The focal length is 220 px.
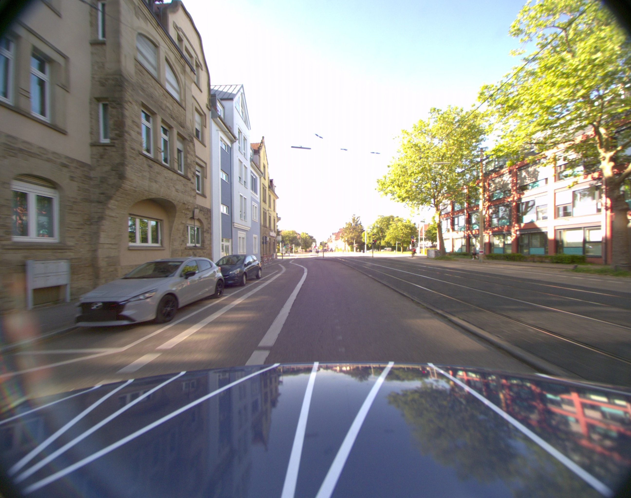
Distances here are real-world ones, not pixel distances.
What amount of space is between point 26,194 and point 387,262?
72.1 feet

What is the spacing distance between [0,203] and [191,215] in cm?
832

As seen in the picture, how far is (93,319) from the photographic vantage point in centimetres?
428

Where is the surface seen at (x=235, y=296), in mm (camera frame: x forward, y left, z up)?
(8541, 3129, -1731)

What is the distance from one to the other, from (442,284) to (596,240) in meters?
18.7

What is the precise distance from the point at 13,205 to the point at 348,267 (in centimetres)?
1649

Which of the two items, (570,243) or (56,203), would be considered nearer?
(56,203)

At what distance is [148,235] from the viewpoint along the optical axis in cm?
1030

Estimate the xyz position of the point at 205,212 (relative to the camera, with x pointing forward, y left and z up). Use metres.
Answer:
(15.50, 7.76, 2.69)

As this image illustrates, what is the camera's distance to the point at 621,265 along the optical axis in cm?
1144

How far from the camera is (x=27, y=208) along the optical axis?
20.6 feet

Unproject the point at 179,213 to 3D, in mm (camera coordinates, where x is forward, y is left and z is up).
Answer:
(11374, 7030, 1928)

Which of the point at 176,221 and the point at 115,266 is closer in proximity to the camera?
the point at 115,266

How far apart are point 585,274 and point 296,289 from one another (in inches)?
641

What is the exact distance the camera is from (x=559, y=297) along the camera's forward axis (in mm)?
6376

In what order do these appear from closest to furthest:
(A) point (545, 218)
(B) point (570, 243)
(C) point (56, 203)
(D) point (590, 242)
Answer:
(C) point (56, 203) → (D) point (590, 242) → (B) point (570, 243) → (A) point (545, 218)

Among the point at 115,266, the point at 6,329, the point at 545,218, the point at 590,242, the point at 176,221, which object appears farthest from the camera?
the point at 545,218

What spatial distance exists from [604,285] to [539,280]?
1854mm

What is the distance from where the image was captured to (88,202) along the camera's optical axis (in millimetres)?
7627

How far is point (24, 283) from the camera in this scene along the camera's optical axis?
5.91 meters

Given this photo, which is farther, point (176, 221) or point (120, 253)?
point (176, 221)

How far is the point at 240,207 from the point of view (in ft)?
70.8

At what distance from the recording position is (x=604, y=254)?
52.6 feet
